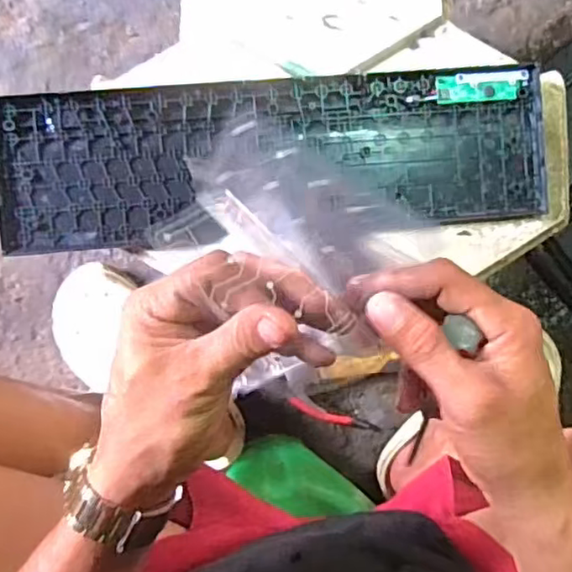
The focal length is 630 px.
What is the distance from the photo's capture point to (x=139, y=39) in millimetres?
747

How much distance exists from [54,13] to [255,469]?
57.5 centimetres

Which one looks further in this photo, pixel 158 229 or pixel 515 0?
pixel 515 0

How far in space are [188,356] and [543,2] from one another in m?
0.718

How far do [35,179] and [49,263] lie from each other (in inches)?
9.99

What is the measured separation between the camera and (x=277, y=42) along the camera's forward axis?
50.2 cm

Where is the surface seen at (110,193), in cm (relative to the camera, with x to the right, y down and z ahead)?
(-13.8, -7.3, 49.4)

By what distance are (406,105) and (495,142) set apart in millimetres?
81

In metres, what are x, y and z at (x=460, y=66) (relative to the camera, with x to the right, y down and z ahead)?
(0.147, -0.184, 0.515)

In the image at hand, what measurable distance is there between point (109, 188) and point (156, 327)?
0.778 feet

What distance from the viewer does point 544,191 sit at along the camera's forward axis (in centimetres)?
50.8

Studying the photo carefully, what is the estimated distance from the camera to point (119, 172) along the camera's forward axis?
0.493 metres

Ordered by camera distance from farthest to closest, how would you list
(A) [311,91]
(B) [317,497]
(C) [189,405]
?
(B) [317,497] → (A) [311,91] → (C) [189,405]

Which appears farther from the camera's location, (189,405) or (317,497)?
(317,497)

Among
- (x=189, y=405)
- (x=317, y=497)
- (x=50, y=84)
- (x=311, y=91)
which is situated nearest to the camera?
(x=189, y=405)

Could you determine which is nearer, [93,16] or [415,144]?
[415,144]

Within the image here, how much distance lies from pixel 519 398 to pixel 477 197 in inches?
10.25

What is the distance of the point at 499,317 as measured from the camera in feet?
0.973

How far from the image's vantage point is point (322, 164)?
500 millimetres

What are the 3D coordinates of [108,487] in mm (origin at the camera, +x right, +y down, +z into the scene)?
(-83, 94, 299)

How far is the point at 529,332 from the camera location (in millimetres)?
298

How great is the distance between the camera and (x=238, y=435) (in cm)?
69.6

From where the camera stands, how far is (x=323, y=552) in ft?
1.430
